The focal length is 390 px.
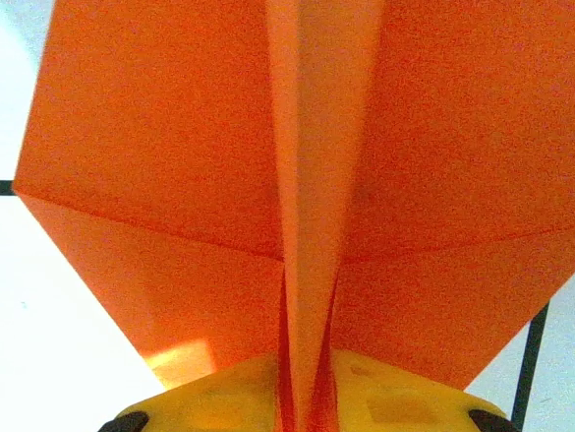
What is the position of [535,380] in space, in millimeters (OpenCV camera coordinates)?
(70, 46, 105)

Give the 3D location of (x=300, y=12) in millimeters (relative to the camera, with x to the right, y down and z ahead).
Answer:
(3, -40, 77)

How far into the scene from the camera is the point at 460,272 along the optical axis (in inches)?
3.66

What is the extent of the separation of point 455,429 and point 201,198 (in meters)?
0.069

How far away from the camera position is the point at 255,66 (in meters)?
0.086

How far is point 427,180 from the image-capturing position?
9.0cm

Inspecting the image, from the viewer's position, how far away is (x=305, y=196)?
3.37 inches

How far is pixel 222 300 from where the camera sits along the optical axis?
9.7 cm

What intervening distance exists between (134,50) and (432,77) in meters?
0.066

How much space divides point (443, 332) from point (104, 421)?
0.102 meters

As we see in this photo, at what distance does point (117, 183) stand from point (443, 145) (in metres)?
0.077

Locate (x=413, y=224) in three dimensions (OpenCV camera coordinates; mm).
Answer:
(30, 2, 92)

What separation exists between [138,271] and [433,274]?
0.073 m

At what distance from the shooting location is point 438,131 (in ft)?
0.286

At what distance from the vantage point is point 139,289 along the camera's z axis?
9.8 cm

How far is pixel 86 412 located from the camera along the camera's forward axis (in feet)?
0.376

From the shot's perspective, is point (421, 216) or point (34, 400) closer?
point (421, 216)

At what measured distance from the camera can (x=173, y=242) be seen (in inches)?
3.76

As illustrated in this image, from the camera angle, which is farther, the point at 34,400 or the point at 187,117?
the point at 34,400

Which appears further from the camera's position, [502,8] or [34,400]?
[34,400]

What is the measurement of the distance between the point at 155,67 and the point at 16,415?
11.1 centimetres
